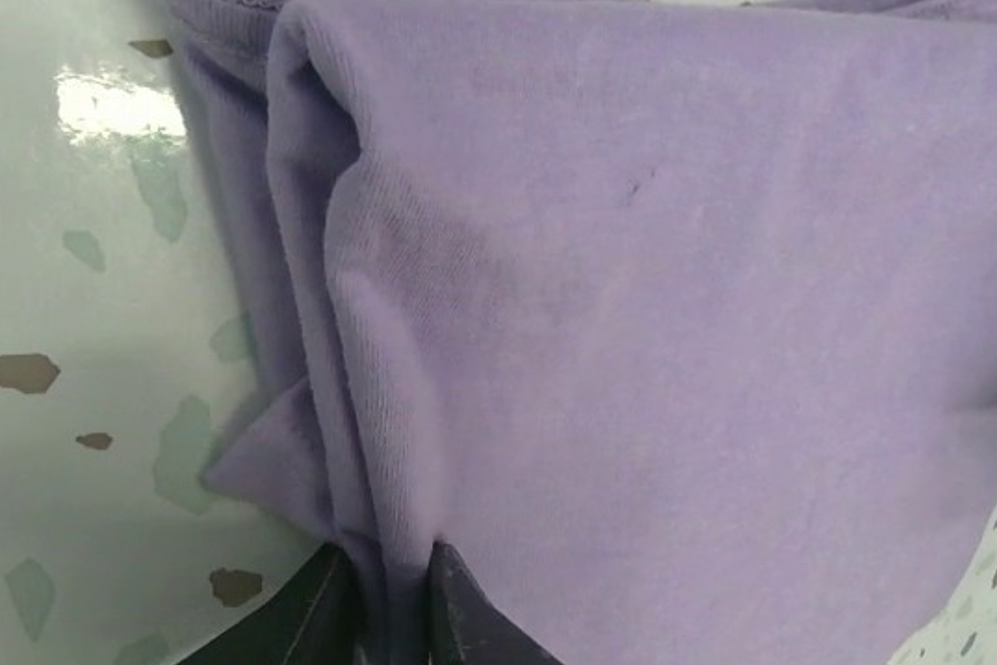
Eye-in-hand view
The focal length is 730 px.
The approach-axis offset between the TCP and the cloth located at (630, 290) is 3.7 cm.
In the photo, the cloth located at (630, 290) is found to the right of the gripper.
